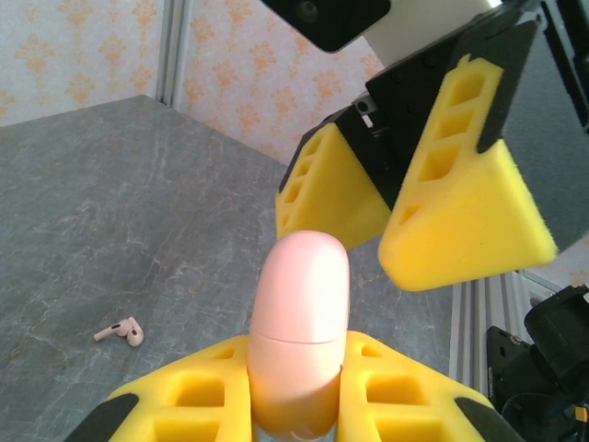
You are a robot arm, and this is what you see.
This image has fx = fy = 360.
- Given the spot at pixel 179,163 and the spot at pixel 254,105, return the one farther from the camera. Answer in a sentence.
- The spot at pixel 254,105 is farther.
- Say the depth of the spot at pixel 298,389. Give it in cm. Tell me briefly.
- About 6.7 centimeters.
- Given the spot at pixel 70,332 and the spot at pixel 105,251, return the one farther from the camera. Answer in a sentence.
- It's the spot at pixel 105,251.
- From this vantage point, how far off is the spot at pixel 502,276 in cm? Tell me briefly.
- About 63.3 centimeters.
